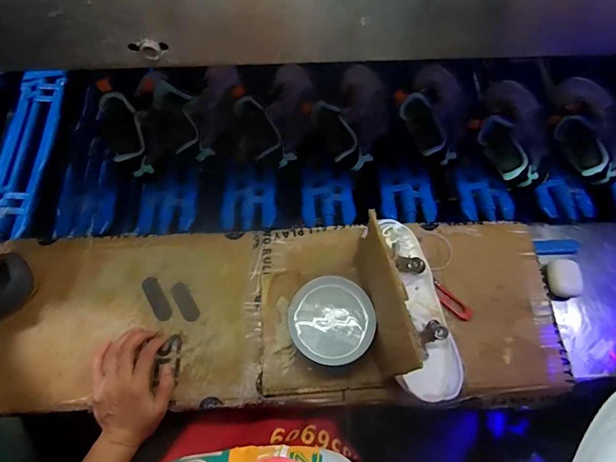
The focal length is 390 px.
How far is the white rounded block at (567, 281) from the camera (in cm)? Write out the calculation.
Endpoints: (564, 259), (564, 298)
Physical size: about 5.8 cm
Size in pixels = 298 - 259 = 39 px
Depth = focal length * physical size / size in pixels = 390 * 5.8 / 39 = 58.0 cm
